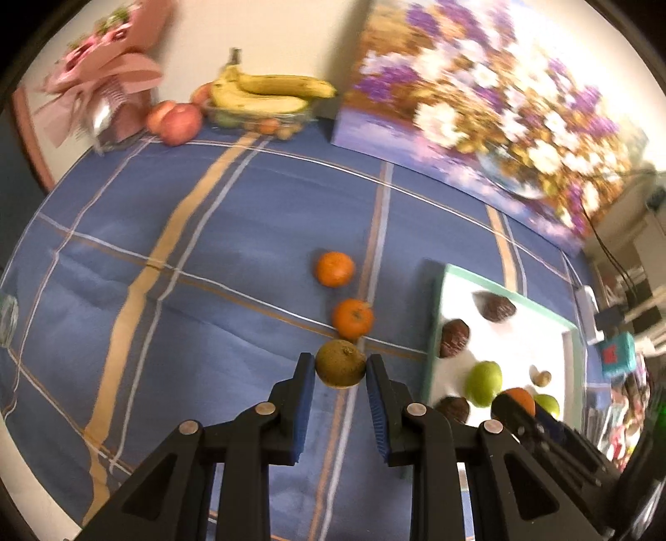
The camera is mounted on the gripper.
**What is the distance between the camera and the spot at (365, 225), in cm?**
29.9 cm.

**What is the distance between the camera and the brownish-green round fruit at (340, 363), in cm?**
11.8 cm.

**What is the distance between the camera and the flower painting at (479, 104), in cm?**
26.3 cm.

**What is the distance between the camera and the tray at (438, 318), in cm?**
23.4 cm.

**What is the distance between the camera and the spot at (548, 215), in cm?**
36.3 cm.

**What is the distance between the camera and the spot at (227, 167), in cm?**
30.3 cm.

